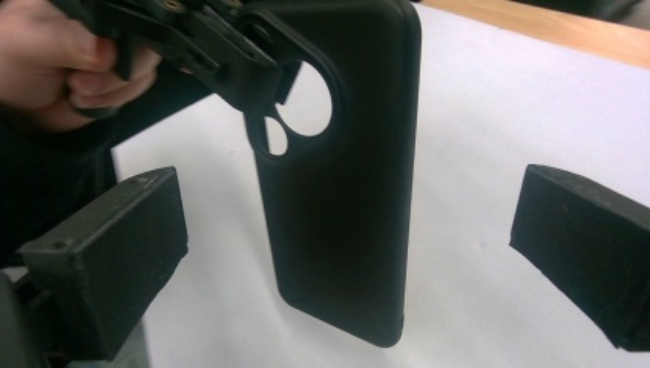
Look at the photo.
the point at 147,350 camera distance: 10 inches
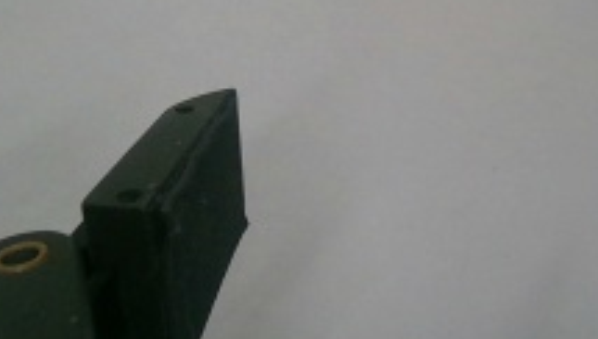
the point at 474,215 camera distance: 7 inches
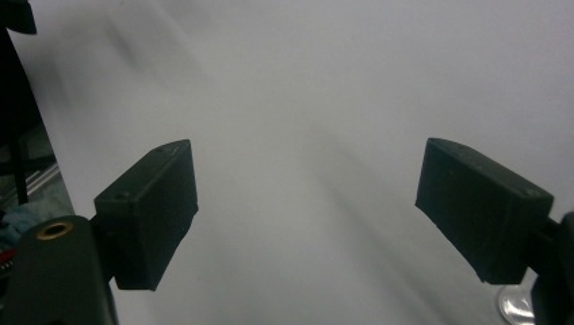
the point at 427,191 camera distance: 4 inches
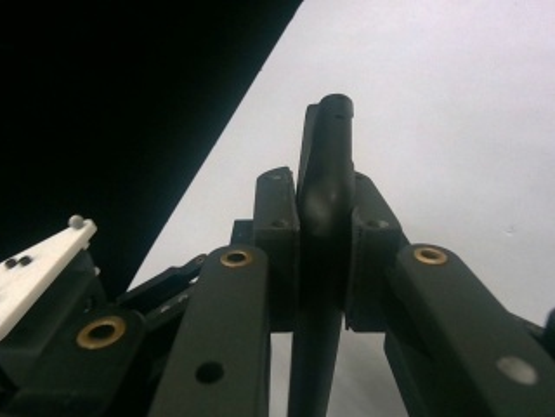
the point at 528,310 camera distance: 7 inches
